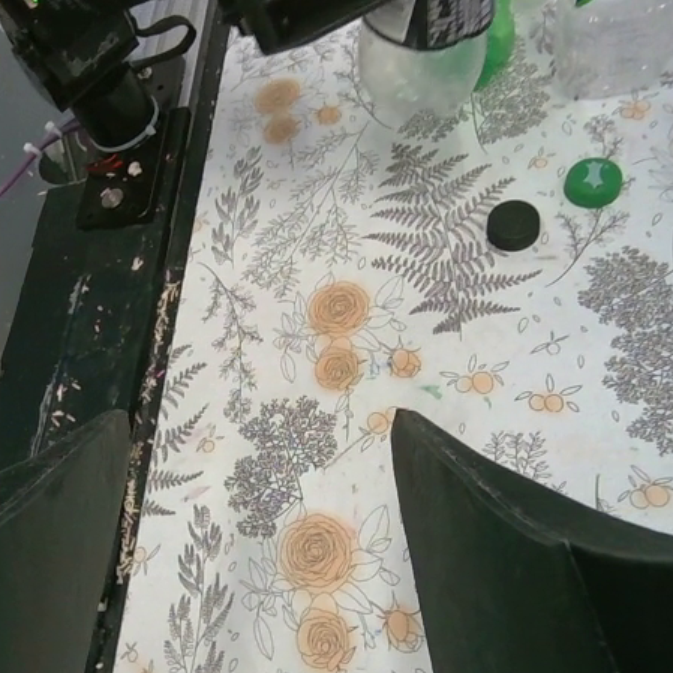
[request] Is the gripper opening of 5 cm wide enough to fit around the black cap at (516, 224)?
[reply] yep
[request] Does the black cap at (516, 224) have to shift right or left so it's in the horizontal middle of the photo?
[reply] left
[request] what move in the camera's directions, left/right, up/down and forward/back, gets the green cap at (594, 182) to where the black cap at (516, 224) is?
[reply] 4.3 cm to the left, 2.3 cm down, 0.7 cm forward
